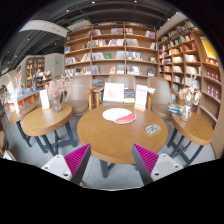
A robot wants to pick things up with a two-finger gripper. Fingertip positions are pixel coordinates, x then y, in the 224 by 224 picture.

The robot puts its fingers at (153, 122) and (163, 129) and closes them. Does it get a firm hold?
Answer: No

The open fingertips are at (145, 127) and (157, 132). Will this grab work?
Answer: Yes

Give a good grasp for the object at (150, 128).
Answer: [[147, 125], [157, 133]]

